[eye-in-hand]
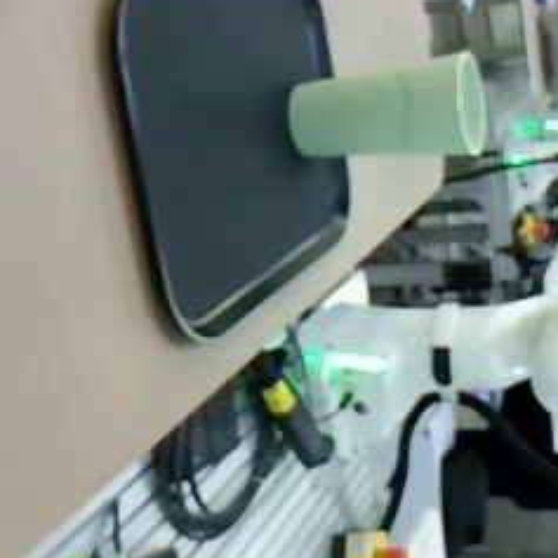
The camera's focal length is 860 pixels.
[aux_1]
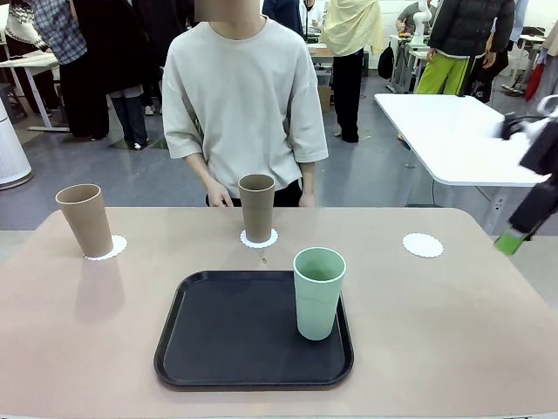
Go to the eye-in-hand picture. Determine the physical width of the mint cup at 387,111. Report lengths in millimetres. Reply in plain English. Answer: The span of the mint cup at 387,111 from edge to edge is 71 millimetres.
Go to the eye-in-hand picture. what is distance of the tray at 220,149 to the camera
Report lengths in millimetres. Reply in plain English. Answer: The camera's distance to the tray at 220,149 comes out to 645 millimetres.
